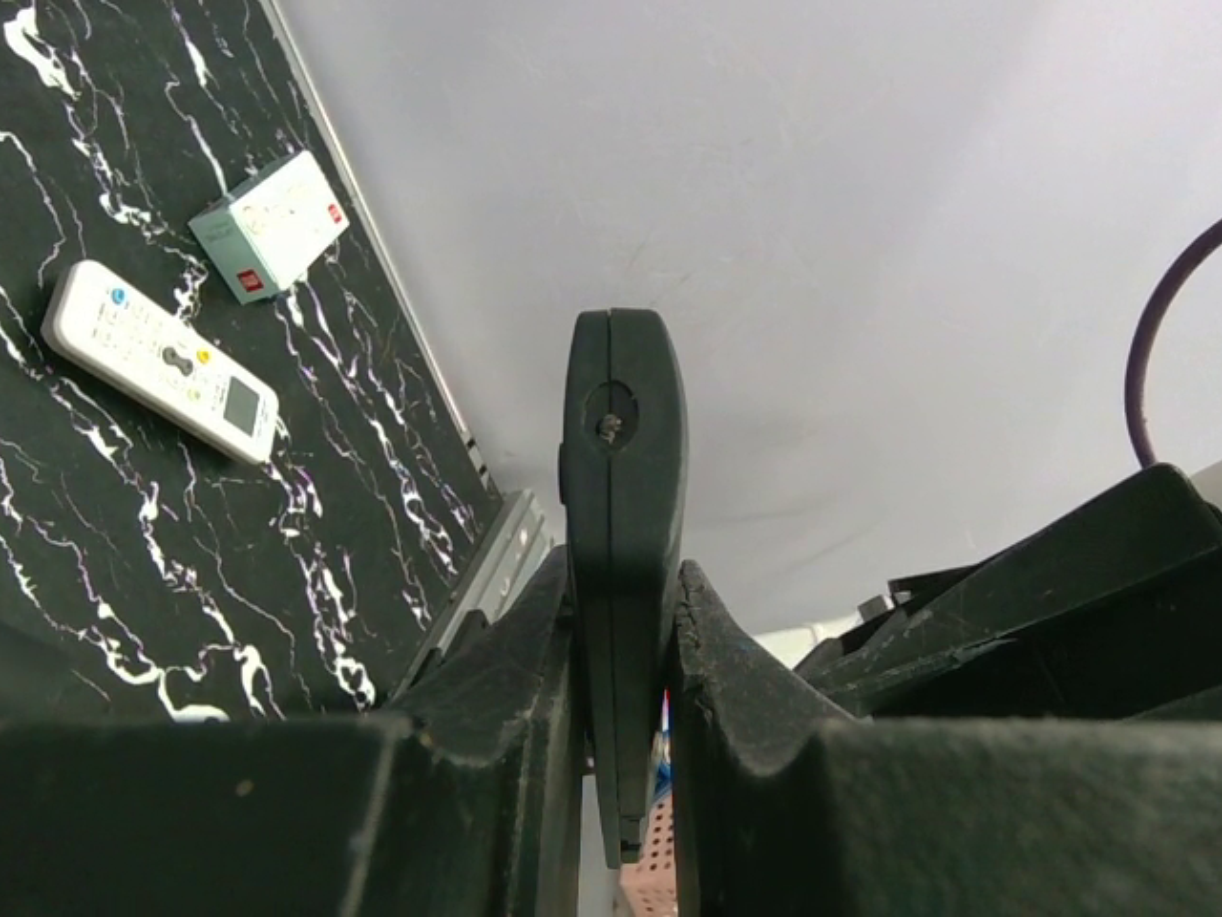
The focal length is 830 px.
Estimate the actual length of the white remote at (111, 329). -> Approx. 5.1 inches
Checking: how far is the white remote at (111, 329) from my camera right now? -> Approx. 15.0 inches
